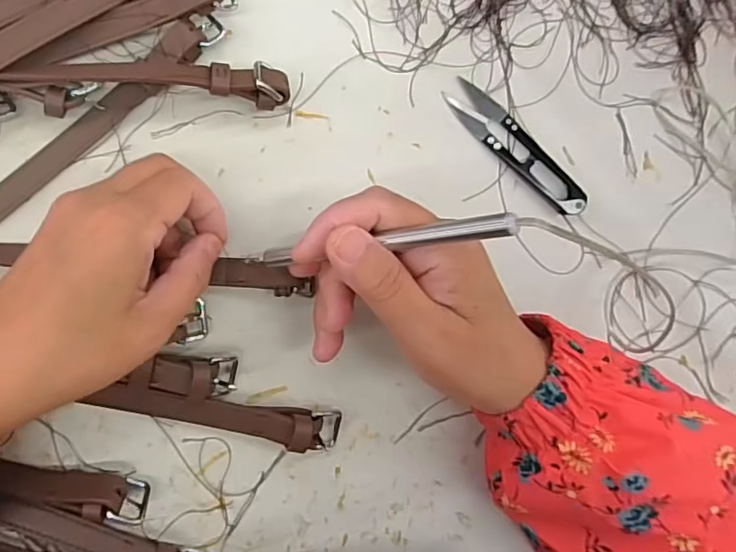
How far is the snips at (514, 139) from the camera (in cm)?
32.6
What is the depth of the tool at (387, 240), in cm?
24.7
